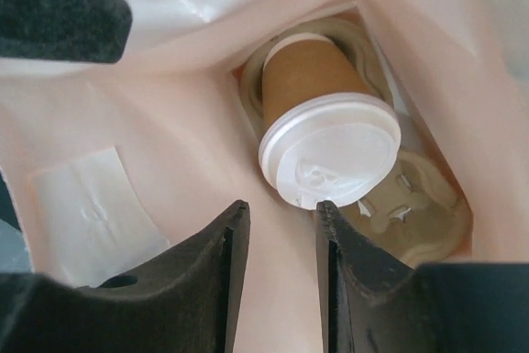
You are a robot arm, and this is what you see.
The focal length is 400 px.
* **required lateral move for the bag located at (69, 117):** left
